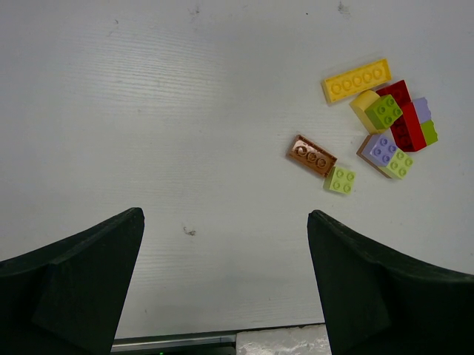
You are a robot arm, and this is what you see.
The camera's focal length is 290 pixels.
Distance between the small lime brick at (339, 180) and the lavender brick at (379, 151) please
0.063 m
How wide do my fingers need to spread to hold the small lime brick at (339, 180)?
0.037 m
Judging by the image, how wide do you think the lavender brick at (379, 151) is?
0.035 m
